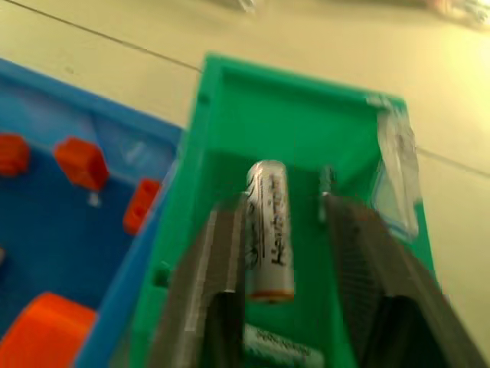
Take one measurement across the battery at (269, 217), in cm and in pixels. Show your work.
Physical size ≈ 5.1 cm
Endpoints: (269, 160), (270, 302)
Size in pixels = √((270 - 269)² + (302 - 160)²) = 142 px
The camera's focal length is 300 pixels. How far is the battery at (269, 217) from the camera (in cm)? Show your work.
Depth = focal length · physical size / size in pixels = 300 · 5.1 / 142 = 10.8 cm
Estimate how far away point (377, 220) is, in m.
0.07
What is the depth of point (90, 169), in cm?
17.7
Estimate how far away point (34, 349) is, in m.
0.12
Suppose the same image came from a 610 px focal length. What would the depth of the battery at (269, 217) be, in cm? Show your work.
Depth = focal length · physical size / size in pixels = 610 · 5.1 / 142 = 21.9 cm
